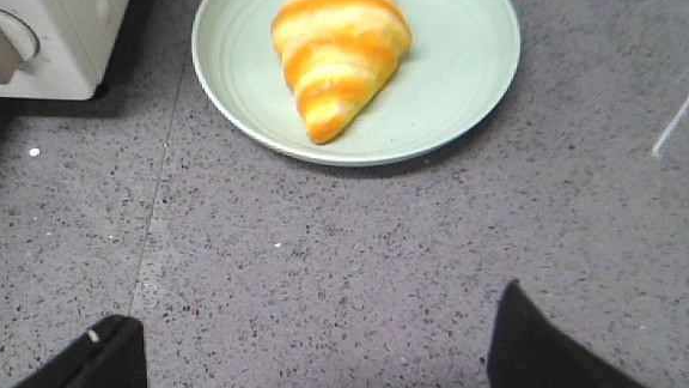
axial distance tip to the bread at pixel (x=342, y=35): 0.243 m
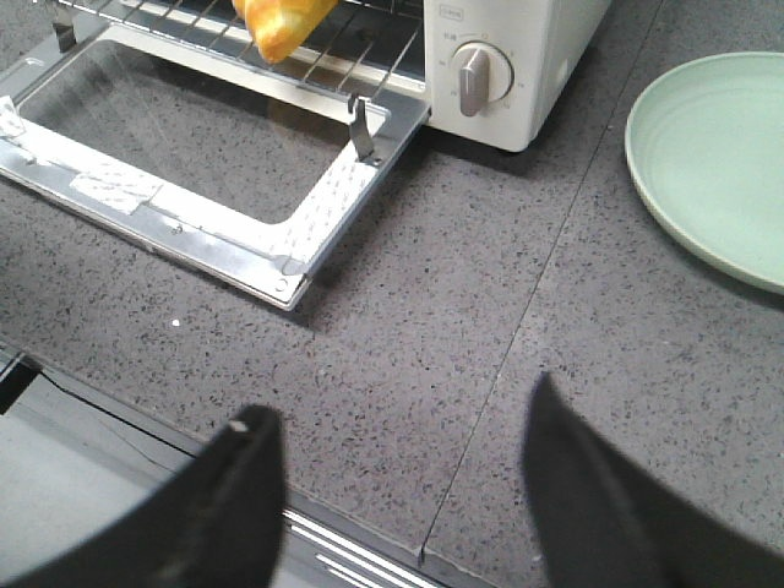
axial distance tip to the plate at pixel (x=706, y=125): 0.311 m
